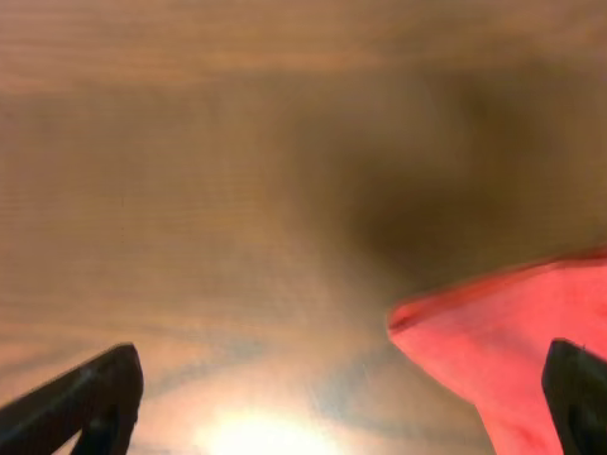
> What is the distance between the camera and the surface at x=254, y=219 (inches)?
10.3
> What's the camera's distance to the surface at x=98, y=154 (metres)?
0.288
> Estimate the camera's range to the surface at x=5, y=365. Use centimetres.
26.4
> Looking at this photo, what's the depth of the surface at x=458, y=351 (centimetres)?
22.5
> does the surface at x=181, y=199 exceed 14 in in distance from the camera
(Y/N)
N
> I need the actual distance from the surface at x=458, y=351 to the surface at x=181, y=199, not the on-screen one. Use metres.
0.194
